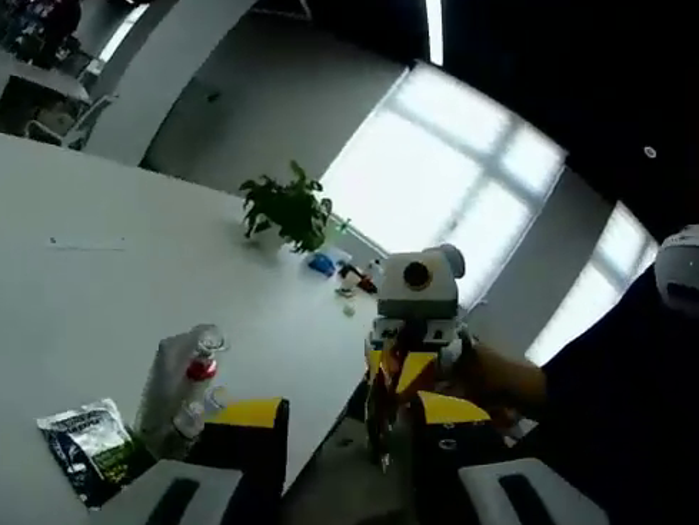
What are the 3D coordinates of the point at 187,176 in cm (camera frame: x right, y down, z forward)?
(-181.8, -96.2, 296.5)

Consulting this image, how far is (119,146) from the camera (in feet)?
7.068

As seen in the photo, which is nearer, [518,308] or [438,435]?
[438,435]

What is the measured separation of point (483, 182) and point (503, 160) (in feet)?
0.971

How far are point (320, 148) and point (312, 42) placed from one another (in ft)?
4.523

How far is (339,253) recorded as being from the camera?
1.611 metres

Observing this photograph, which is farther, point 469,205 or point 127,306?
point 469,205

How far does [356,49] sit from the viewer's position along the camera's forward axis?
8.557ft

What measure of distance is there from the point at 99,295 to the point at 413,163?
8.350ft

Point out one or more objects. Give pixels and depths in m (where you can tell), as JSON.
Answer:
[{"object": "skincare bottles", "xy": [180, 388], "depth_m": 0.256}, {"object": "green sachet", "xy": [92, 438]}]

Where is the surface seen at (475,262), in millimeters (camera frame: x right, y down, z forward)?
(1071, 2, 2424)

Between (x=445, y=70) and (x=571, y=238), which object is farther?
(x=445, y=70)

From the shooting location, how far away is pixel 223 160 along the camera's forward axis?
2.874 metres

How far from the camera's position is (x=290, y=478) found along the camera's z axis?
1.127 ft

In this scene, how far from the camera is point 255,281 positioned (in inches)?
34.68

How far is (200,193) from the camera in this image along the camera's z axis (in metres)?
1.301

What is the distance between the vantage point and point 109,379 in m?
0.283

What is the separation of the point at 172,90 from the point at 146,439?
10.440 ft
